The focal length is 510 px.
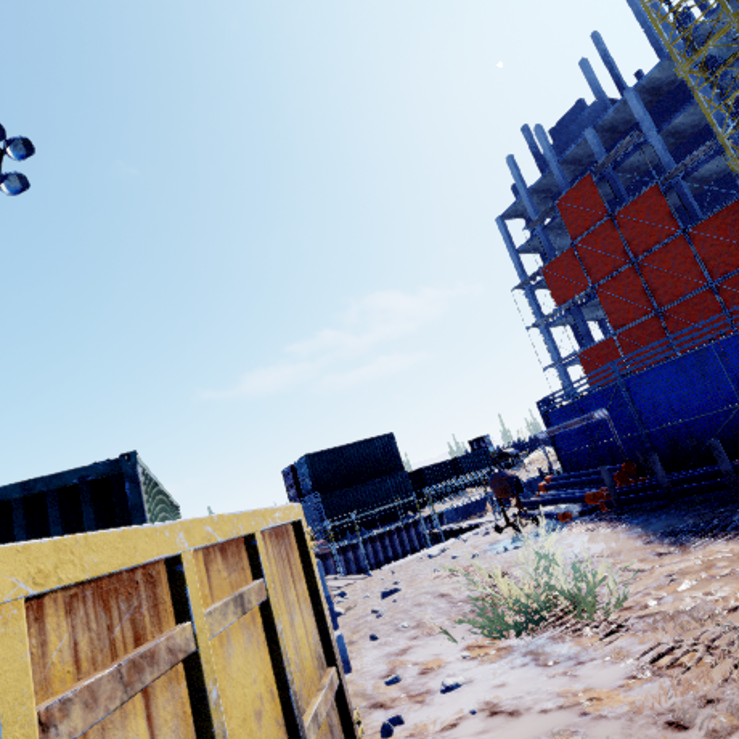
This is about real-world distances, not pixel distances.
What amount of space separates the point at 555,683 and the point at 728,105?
84.5 ft

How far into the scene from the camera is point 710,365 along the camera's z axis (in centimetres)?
893

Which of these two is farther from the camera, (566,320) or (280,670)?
(566,320)

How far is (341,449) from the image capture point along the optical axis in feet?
104

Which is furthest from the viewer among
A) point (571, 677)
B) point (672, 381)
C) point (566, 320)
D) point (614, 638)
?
point (566, 320)

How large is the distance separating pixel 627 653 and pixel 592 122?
49823 millimetres

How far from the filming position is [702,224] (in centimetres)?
3178

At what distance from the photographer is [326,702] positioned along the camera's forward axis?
2.87 m

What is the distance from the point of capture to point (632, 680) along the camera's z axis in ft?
11.6

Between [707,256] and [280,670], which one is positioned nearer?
[280,670]

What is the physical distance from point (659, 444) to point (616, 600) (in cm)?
577

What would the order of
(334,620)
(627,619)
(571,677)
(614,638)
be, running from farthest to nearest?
(334,620)
(627,619)
(614,638)
(571,677)

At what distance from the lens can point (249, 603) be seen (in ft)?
7.35

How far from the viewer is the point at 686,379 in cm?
934

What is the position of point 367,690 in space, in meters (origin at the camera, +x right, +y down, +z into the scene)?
(-0.01, 2.99, 4.94)

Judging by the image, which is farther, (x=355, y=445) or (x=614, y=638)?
(x=355, y=445)

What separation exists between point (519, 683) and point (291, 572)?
7.40 ft

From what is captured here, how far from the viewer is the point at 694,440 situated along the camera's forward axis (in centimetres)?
876

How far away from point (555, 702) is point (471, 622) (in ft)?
5.56

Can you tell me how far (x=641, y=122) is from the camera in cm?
3599

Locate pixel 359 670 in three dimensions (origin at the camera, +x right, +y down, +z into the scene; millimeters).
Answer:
(-96, 3107, 5462)

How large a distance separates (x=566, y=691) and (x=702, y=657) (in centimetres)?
94

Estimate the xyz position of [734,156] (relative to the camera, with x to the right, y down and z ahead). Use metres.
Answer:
(15.01, -8.76, 20.26)
